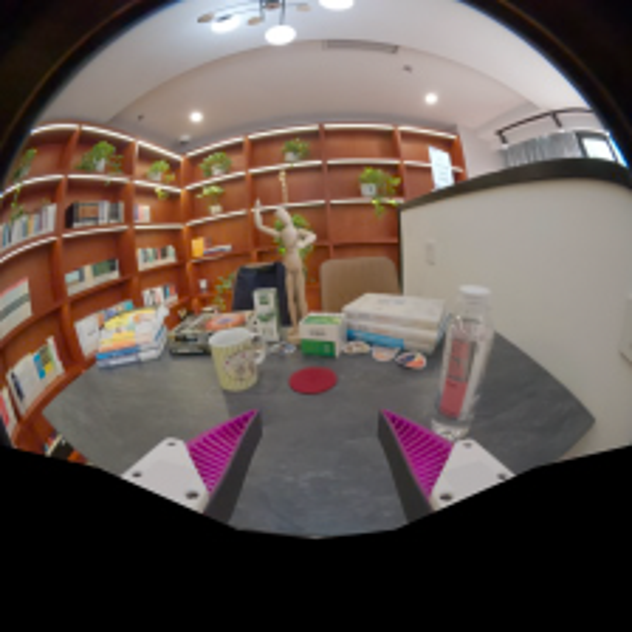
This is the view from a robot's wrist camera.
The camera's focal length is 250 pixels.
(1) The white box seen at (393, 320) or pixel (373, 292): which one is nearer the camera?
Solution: The white box seen at (393, 320)
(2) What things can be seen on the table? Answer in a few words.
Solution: Mug, bottle, books, boxes, coasters, figure
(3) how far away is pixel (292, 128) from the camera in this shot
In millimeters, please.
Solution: 2029 mm
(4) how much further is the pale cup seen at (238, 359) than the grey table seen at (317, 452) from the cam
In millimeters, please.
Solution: 128 mm
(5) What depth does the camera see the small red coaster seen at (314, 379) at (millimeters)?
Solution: 443 mm
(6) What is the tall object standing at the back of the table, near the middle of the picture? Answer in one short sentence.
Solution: It is a jointed figure of a person with one arm raised.
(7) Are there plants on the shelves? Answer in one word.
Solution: Yes
